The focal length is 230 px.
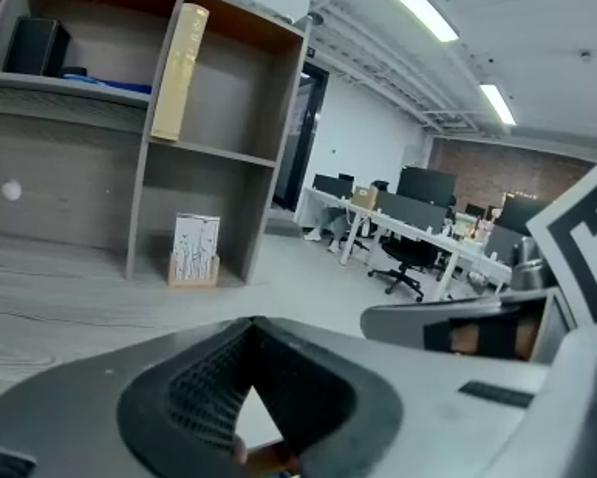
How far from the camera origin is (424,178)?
224.3 cm

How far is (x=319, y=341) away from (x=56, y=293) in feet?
1.399

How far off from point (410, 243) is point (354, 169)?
1.839 metres

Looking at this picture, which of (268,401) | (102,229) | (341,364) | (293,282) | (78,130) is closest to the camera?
(341,364)

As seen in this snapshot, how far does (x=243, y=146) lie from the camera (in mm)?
517

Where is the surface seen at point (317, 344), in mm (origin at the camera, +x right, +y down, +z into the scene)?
(8, 40, 88)

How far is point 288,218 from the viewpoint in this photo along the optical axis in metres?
3.667

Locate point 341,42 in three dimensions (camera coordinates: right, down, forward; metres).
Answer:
(0.718, -2.631, 2.584)

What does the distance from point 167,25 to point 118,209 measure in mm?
429

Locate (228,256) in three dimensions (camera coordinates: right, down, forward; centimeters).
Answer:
(-18.3, 4.8, 59.9)

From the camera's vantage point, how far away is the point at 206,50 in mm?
381

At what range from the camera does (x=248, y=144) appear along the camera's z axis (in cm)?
52.2

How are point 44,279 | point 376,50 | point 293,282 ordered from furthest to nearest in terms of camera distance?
point 376,50 → point 293,282 → point 44,279

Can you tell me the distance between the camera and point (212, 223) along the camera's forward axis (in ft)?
1.495

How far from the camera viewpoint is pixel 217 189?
52.9 centimetres

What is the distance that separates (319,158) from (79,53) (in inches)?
141.13

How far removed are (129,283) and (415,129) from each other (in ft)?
18.094

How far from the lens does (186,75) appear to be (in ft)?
0.898

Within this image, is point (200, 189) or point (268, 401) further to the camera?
point (200, 189)

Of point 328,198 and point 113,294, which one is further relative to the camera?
point 328,198

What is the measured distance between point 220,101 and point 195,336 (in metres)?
0.519

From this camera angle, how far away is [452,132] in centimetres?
423.1

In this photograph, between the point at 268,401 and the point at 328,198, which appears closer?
the point at 268,401
